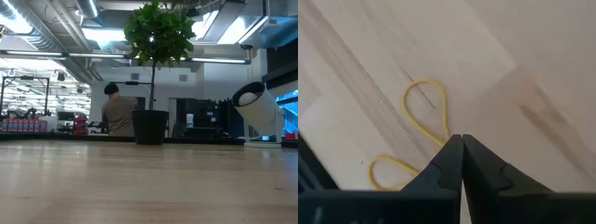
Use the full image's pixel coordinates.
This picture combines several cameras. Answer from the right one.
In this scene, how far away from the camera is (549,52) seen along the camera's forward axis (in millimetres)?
148

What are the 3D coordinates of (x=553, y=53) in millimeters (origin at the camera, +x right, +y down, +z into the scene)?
(71, -39, 148)

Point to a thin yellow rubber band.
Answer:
[426, 108]

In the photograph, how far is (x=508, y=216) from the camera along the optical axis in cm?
5.3

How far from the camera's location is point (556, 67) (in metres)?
0.15

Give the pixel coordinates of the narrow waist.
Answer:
(446, 137)

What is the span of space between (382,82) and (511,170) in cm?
13.7

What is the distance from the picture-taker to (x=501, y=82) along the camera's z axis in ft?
0.52

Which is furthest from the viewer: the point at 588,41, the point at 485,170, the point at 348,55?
the point at 348,55

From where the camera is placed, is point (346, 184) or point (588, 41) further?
point (346, 184)

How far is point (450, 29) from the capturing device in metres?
0.16

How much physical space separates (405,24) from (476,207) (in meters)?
0.14

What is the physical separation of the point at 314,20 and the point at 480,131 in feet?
0.55

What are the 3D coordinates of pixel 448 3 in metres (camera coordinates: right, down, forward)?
(0.001, -0.078, 0.158)

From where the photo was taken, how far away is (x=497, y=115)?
0.527 ft

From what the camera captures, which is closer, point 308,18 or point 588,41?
point 588,41

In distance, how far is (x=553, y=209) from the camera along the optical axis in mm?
36

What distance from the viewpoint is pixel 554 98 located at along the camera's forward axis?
15.1 cm

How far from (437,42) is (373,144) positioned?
0.10m
